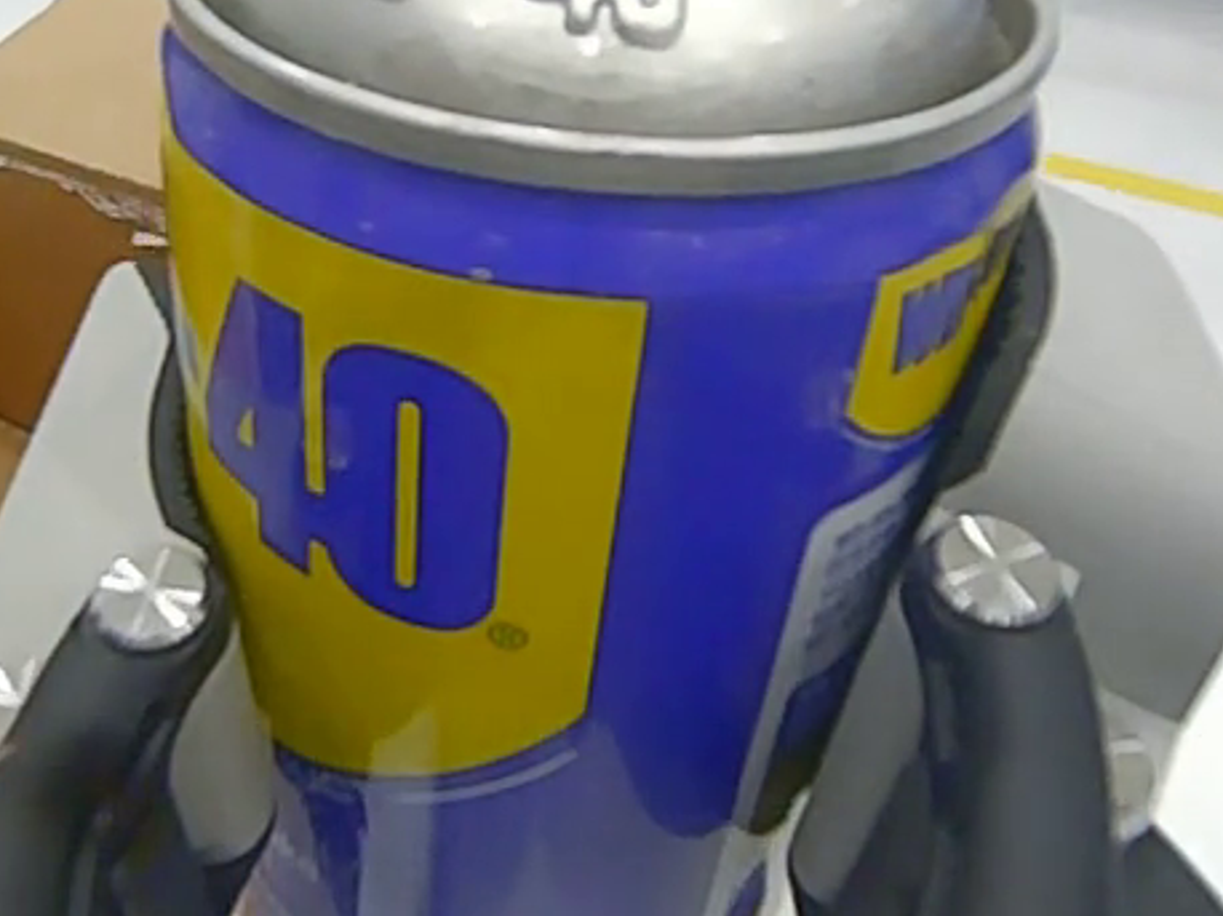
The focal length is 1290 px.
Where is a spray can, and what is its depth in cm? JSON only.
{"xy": [602, 118], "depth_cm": 7.2}
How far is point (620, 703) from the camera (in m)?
0.092
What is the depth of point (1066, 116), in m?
2.310
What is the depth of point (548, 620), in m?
0.088
